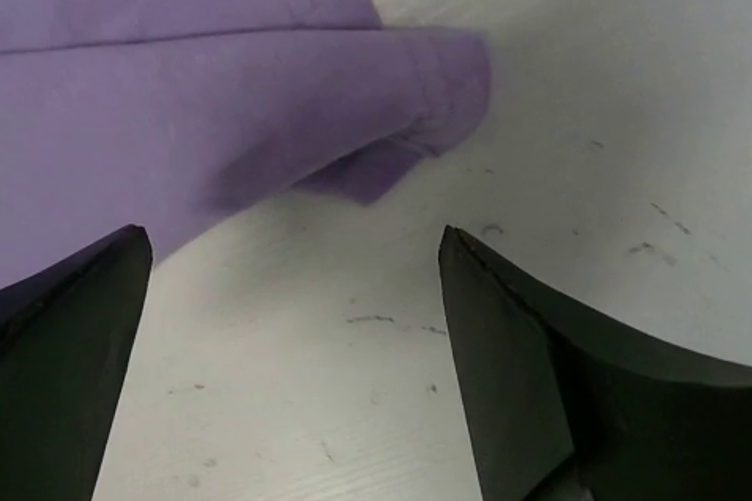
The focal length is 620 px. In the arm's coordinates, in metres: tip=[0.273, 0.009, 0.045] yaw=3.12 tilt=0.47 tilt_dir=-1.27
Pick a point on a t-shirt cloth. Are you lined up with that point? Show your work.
T-shirt cloth: at (96, 22)
Going straight down, the gripper lands at: (319, 178)
Gap right in the picture ≈ -0.062 m
Gap up in the picture ≈ 0.044 m
Picture right, in the arm's axes = (cos(yaw), sin(yaw)) = (cos(3.12), sin(3.12)) = (-1.000, 0.022)
Picture up, in the arm's axes = (-sin(yaw), cos(yaw)) = (-0.022, -1.000)
Move = gap right * picture right + gap up * picture up = -0.062 * (-1.000, 0.022) + 0.044 * (-0.022, -1.000) = (0.061, -0.045) m
Target = tip + move = (0.273, 0.009) + (0.061, -0.045) = (0.334, -0.036) m
Distance to move = sqrt(0.061^2 + (-0.045)^2) = 0.076 m
Lined up (within 0.02 m)? 0.076 >= 0.02, so no
